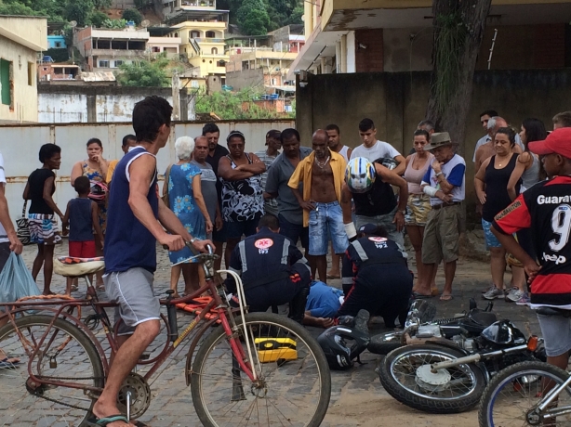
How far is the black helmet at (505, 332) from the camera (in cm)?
570.3
